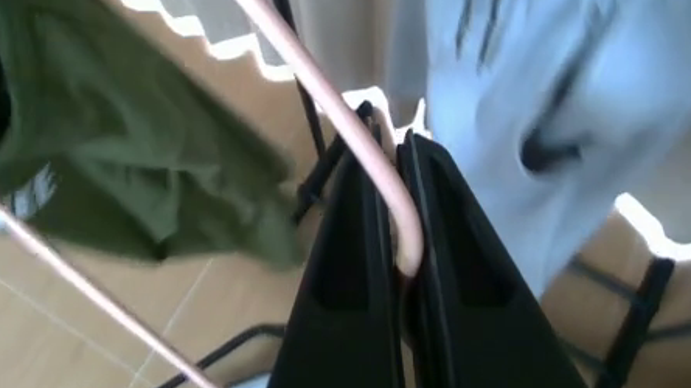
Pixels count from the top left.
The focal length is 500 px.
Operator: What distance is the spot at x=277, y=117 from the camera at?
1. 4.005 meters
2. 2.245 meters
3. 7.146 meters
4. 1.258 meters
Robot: 4. 1.258 meters
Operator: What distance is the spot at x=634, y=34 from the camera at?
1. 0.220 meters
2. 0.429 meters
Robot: 1. 0.220 meters
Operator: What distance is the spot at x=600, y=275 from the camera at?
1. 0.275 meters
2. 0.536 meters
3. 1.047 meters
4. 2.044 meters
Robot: 3. 1.047 meters
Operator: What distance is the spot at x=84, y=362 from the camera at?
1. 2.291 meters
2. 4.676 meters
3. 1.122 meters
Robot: 3. 1.122 meters
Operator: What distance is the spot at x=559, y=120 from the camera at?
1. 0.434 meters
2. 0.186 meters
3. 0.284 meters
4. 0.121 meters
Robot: 3. 0.284 meters
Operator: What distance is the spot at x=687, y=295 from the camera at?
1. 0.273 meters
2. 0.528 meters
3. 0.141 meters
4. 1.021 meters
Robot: 4. 1.021 meters
